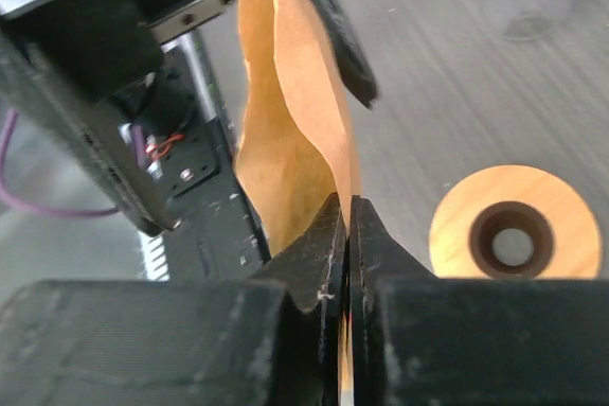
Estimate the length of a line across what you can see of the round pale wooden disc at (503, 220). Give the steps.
Real size ~ 11.6 cm
Endpoints: (432, 220), (595, 222)
Apparent size = sqrt((595 - 432)**2 + (222 - 220)**2) = 163 px
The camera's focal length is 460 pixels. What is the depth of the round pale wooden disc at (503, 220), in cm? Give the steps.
Distance = focal length * real size / apparent size = 460 * 11.6 / 163 = 32.7 cm
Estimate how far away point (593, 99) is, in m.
0.376
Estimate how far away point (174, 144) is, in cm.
52.0
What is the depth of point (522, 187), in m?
0.347
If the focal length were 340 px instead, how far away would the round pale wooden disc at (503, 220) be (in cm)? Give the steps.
Distance = focal length * real size / apparent size = 340 * 11.6 / 163 = 24.2 cm
